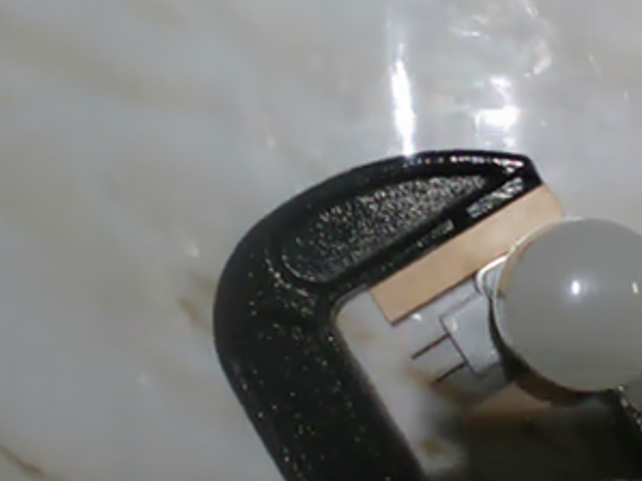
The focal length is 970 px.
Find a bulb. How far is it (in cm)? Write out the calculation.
Position in the image: (585, 308)
Edge pixels: (585, 220), (585, 389)
Apparent span = 389 - 220 = 169 px
Real span ≈ 4.7 cm
Depth = focal length · real span / apparent span = 970 · 4.7 / 169 = 27.0 cm
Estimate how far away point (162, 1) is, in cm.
36.6
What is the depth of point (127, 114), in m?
0.367
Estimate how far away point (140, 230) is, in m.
0.369
